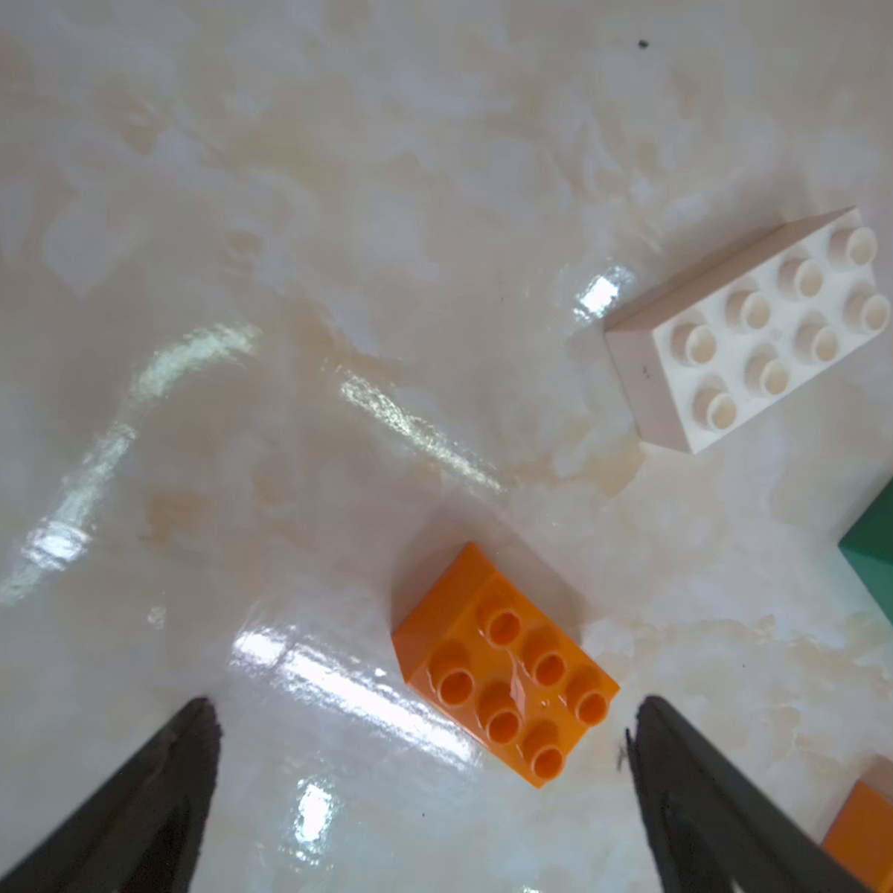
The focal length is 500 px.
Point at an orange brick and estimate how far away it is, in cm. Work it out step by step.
Position in the image: (491, 661)
Endpoints: (423, 599), (583, 733)
Size in pixels = √((583 - 423)² + (733 - 599)²) = 209 px
True size ≈ 5.2 cm
Depth = focal length × true size / size in pixels = 500 × 5.2 / 209 = 12.4 cm
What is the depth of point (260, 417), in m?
0.12
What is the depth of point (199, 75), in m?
0.10
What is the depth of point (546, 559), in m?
0.14
